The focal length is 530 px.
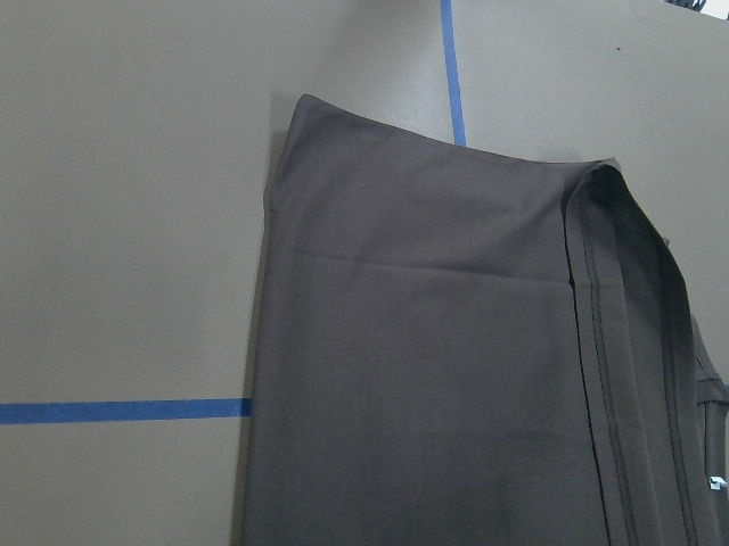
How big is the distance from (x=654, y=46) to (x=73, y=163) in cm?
53.1

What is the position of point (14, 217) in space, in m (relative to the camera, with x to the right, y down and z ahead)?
(-0.193, -0.032, 0.290)

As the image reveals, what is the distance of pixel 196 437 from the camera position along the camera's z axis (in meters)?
0.288

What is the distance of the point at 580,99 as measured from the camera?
46.5cm

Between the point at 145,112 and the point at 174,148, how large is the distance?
0.030 m

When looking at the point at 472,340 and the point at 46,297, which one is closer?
the point at 46,297

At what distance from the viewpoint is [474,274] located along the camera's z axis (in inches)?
14.76

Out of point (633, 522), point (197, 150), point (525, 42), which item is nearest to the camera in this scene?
point (197, 150)

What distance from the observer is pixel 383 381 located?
0.330m

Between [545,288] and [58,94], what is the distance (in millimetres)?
347

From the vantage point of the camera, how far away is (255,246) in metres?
0.330

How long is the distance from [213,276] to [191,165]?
0.074 m

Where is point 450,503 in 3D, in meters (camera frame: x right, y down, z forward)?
(0.052, 0.138, 0.322)

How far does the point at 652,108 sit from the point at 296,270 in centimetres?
38.3

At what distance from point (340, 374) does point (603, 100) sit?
35.1cm

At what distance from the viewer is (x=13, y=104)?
12.10 inches

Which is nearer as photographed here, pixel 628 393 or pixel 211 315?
pixel 211 315

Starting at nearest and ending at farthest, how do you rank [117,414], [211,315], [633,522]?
1. [117,414]
2. [211,315]
3. [633,522]

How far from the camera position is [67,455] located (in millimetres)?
266

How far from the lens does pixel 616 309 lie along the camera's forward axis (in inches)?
16.03

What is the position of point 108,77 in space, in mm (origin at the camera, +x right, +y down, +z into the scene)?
(-160, -124, 331)

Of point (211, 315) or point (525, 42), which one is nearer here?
point (211, 315)

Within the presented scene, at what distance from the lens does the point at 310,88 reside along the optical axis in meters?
0.378
